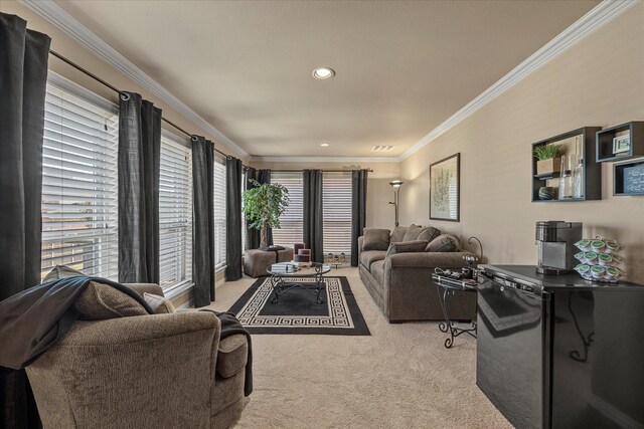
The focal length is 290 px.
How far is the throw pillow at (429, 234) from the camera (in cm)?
405.9
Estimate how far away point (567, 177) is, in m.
2.094
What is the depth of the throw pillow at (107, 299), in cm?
124.2
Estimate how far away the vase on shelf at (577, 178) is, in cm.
198.0
